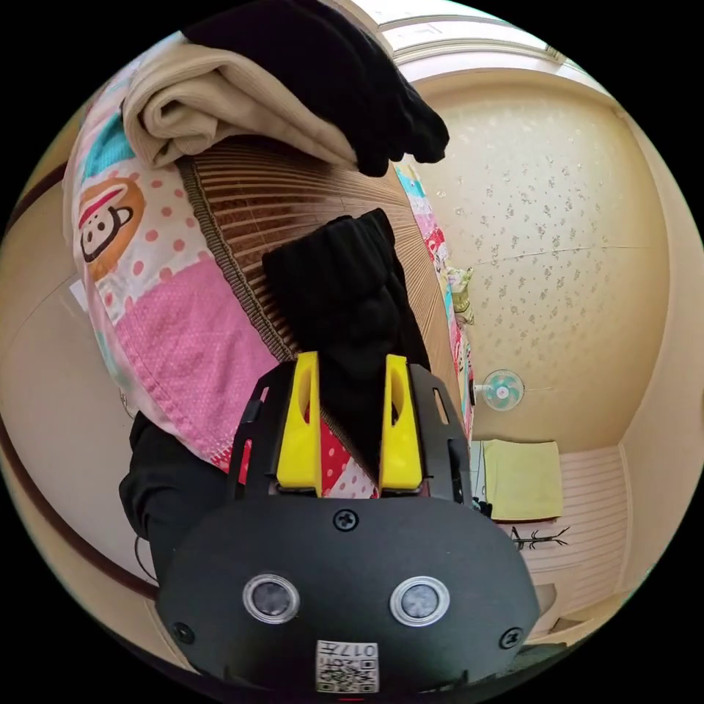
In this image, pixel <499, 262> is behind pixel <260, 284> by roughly 128 centimetres.
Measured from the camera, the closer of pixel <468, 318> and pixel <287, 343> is pixel <287, 343>.
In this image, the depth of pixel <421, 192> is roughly 119 centimetres.
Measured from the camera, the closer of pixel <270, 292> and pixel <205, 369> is pixel <205, 369>.
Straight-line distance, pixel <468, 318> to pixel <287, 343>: 183 centimetres.
